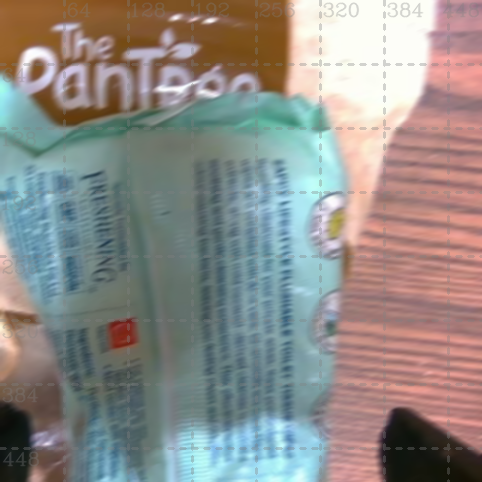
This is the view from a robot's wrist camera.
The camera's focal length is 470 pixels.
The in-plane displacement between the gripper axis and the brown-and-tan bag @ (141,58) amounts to 1.1 cm left and 6.7 cm up.
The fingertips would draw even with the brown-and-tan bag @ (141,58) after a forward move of 3.6 cm.
